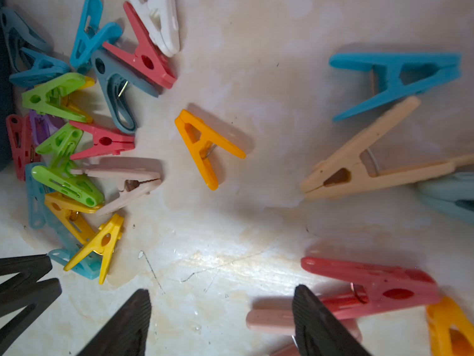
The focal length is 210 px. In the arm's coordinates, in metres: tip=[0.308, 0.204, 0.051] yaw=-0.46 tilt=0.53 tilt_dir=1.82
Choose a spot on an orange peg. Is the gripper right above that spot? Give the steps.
Orange peg: pixel (208, 144)
Going straight down, the gripper lands at: (249, 262)
Error right in the picture ≈ -0.025 m
Error up in the picture ≈ 0.070 m
Picture right, in the arm's axes = (cos(yaw), sin(yaw)) = (cos(-0.46), sin(-0.46)) = (0.896, -0.444)
Picture up, in the arm's axes = (-sin(yaw), cos(yaw)) = (0.444, 0.896)
Move = error right * picture right + error up * picture up = -0.025 * (0.896, -0.444) + 0.070 * (0.444, 0.896) = (0.009, 0.074) m
New position = tip + move = (0.308, 0.204) + (0.009, 0.074) = (0.317, 0.278) m
Length of the move = sqrt(0.009^2 + 0.074^2) = 0.075 m
Lined up (within 0.02 m)? 0.075 >= 0.02, so no
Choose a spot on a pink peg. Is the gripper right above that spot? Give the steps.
Pink peg: pixel (270, 319)
Going straight down, the gripper lands at: (249, 262)
Error right in the picture ≈ 0.016 m
Error up in the picture ≈ -0.029 m
Picture right, in the arm's axes = (cos(yaw), sin(yaw)) = (cos(-0.46), sin(-0.46)) = (0.896, -0.444)
Picture up, in the arm's axes = (-sin(yaw), cos(yaw)) = (0.444, 0.896)
Move = error right * picture right + error up * picture up = 0.016 * (0.896, -0.444) + (-0.029) * (0.444, 0.896) = (0.001, -0.033) m
New position = tip + move = (0.308, 0.204) + (0.001, -0.033) = (0.309, 0.171) m
Length of the move = sqrt(0.001^2 + (-0.033)^2) = 0.033 m
Lined up (within 0.02 m)? 0.033 >= 0.02, so no
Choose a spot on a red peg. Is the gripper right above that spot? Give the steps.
Red peg: pixel (378, 285)
Going straight down, the gripper lands at: (249, 262)
Error right in the picture ≈ 0.067 m
Error up in the picture ≈ 0.004 m
Picture right, in the arm's axes = (cos(yaw), sin(yaw)) = (cos(-0.46), sin(-0.46)) = (0.896, -0.444)
Picture up, in the arm's axes = (-sin(yaw), cos(yaw)) = (0.444, 0.896)
Move = error right * picture right + error up * picture up = 0.067 * (0.896, -0.444) + 0.004 * (0.444, 0.896) = (0.062, -0.026) m
New position = tip + move = (0.308, 0.204) + (0.062, -0.026) = (0.370, 0.178) m
Length of the move = sqrt(0.062^2 + (-0.026)^2) = 0.067 m
Lined up (within 0.02 m)? 0.067 >= 0.02, so no
